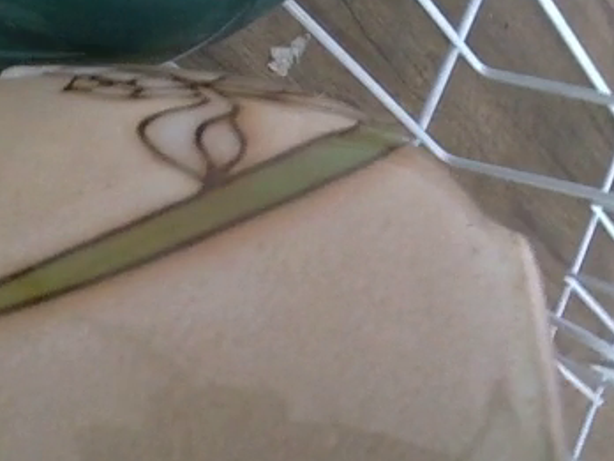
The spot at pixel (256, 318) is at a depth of 6.7 centimeters.
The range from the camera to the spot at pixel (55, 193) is 7.3 centimeters.
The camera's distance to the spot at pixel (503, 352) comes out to 7.0 centimeters.
